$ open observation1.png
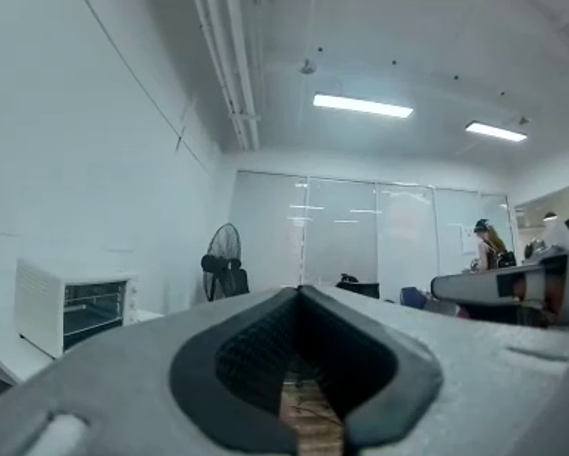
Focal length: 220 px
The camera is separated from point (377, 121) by 11 feet.
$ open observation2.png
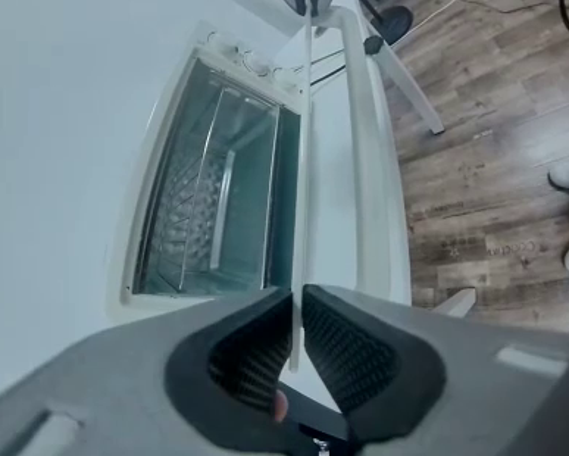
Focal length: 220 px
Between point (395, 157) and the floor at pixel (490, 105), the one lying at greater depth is the floor at pixel (490, 105).
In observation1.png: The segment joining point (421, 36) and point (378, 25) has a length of 2 feet.
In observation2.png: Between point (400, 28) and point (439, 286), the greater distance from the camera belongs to point (400, 28).
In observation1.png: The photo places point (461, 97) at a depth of 8 feet.
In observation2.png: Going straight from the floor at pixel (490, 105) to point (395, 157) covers 3 feet.
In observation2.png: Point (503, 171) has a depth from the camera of 2 feet.
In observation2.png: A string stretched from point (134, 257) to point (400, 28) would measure 6 feet.
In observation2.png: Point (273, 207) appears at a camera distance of 1 foot.
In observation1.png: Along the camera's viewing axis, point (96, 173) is 3 feet out.
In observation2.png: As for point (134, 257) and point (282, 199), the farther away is point (282, 199).
